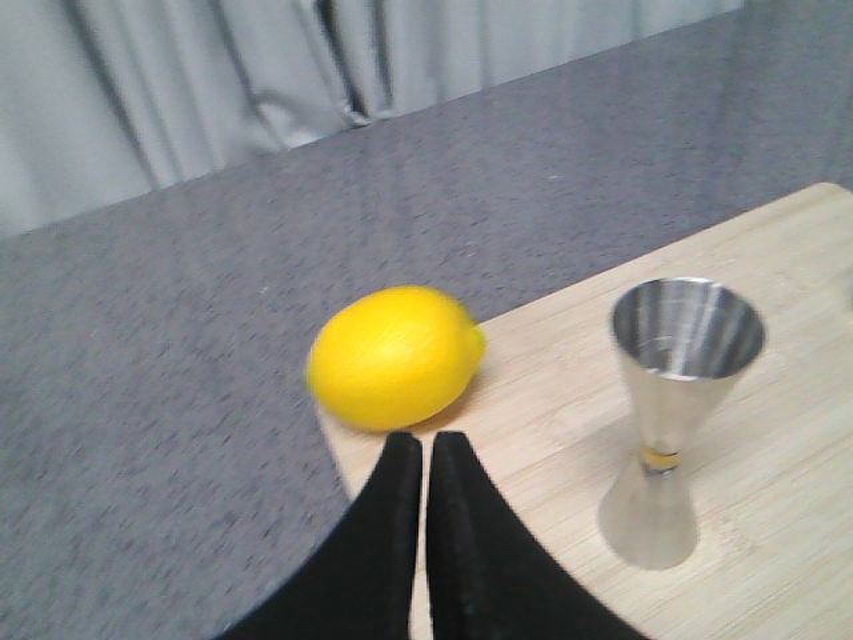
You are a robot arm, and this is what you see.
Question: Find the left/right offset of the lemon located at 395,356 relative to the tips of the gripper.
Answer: left 0.012 m

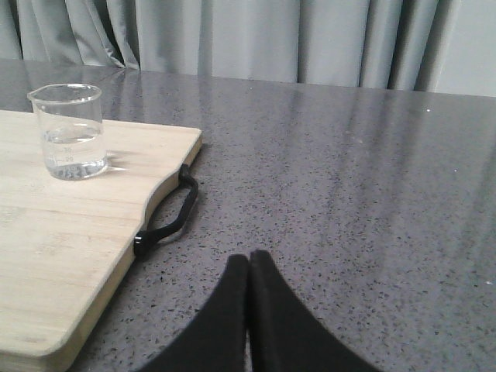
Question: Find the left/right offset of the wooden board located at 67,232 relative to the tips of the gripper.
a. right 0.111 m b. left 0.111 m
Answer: b

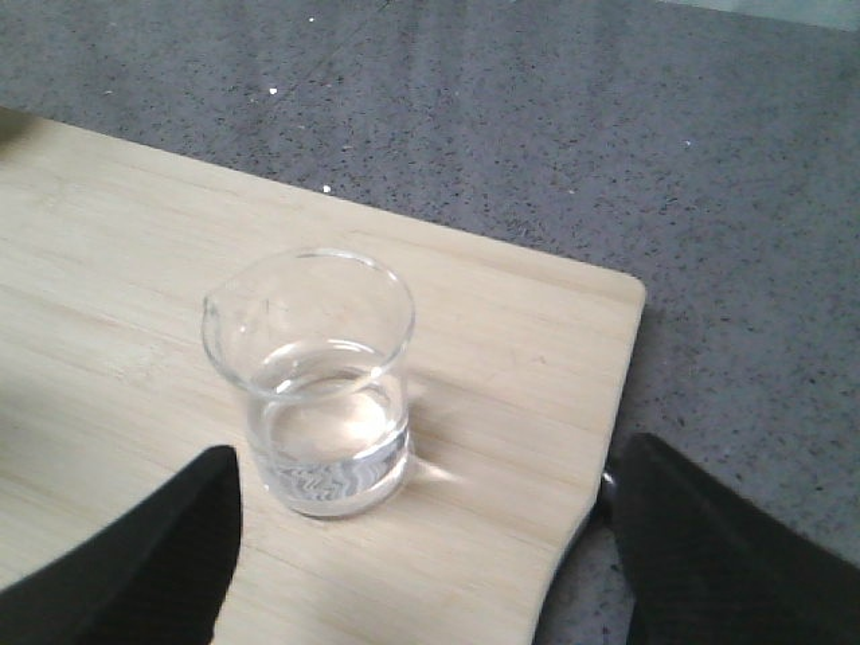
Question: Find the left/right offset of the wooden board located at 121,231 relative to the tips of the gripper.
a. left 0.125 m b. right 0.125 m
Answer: a

